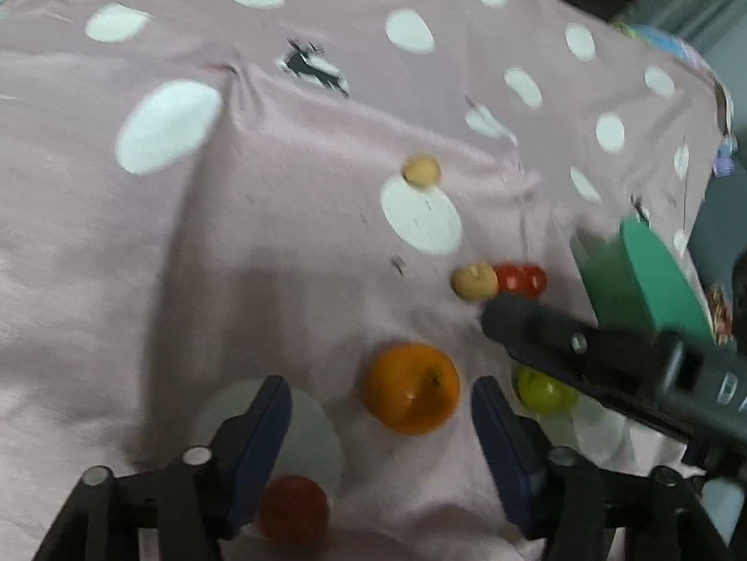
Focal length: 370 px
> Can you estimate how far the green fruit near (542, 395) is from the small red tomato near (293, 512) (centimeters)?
15.0cm
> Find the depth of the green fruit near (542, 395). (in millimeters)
196mm
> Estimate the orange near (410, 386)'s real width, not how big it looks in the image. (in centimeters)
4.2cm
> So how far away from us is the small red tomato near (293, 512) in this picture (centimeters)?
11.1cm
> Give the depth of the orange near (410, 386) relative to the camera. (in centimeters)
15.1cm
